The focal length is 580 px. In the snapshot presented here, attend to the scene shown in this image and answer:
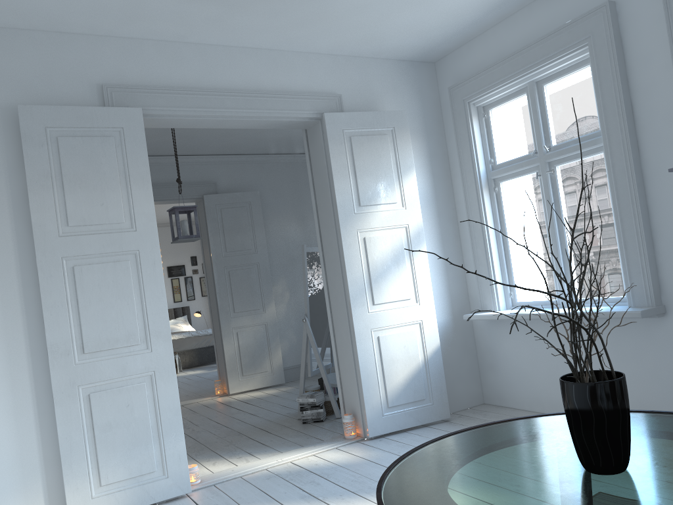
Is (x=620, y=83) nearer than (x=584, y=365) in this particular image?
No

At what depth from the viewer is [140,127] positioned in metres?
3.52

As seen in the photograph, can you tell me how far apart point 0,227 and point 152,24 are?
4.80 feet

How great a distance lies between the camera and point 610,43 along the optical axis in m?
3.38

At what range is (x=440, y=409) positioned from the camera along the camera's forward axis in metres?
4.30

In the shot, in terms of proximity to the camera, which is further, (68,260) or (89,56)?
(89,56)

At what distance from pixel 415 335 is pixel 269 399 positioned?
2.47m

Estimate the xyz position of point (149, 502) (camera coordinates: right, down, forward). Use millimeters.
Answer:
(-1073, 1373, 3343)

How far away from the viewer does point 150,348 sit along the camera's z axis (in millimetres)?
3425

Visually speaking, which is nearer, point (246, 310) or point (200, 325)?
point (246, 310)

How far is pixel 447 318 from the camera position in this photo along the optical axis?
4.62m

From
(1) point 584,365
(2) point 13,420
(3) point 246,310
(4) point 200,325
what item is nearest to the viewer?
(1) point 584,365

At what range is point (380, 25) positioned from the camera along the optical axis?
155 inches

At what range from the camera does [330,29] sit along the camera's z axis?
389 cm

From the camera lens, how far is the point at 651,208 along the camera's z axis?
3.34 m

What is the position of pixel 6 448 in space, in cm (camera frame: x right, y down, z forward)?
(-175, 98, 309)

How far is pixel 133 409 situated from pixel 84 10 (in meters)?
2.25

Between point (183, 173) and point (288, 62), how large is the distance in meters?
3.03

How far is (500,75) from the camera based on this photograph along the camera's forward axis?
4.12m

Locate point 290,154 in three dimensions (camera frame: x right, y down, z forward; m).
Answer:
(-0.59, -1.38, 7.38)

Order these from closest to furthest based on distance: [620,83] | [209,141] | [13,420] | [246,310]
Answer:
[13,420], [620,83], [209,141], [246,310]

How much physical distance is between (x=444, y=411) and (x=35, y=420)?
2.70 metres

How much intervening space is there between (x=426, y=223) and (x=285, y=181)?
319 cm
